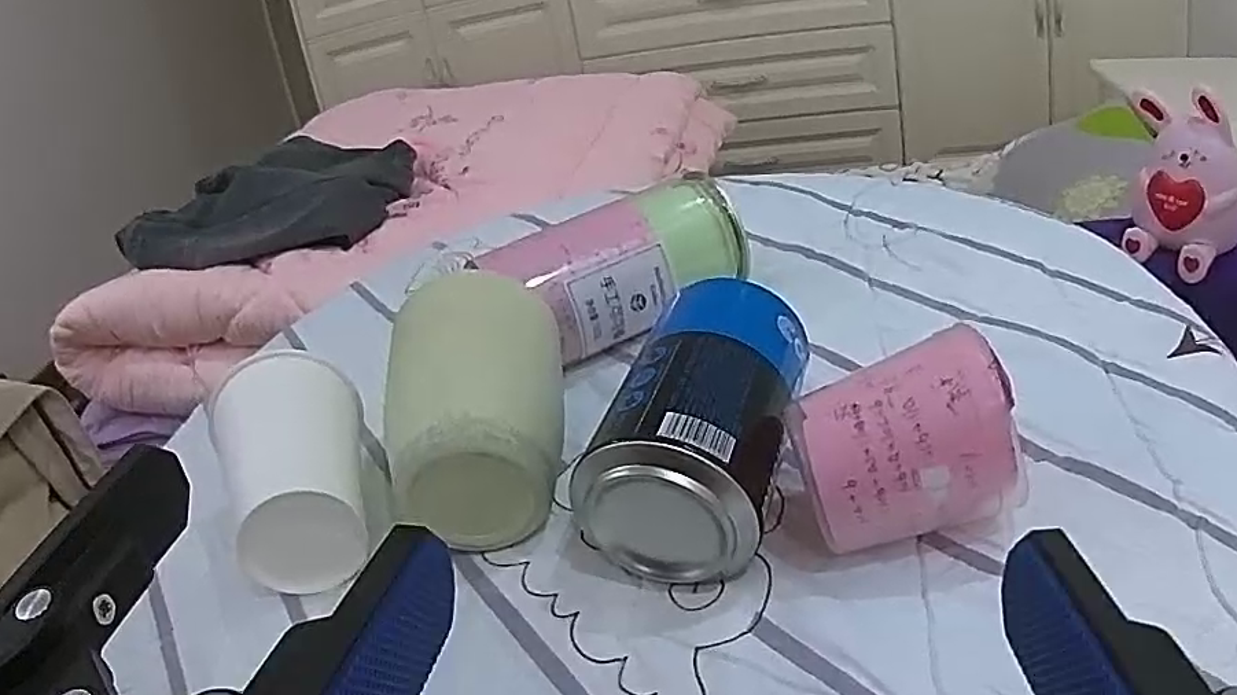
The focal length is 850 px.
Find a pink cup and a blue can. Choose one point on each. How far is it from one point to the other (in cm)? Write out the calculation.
Pink cup: pixel (910, 447), depth ≈ 25.1 cm
Blue can: pixel (673, 478), depth ≈ 25.3 cm
Offset in the image plane ≈ 7.2 cm
Depth offset = 25.3 - 25.1 = 0.2 cm
Straight-line distance = √(offset in the image plane² + depth offset²) = √(7.2² + 0.2²) = 7.2 cm
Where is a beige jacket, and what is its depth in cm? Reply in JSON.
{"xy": [18, 459], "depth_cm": 67.9}
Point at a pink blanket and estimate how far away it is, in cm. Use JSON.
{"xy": [147, 341], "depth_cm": 101.9}
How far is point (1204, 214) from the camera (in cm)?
64.4
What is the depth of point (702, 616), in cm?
26.5
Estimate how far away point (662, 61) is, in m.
2.056
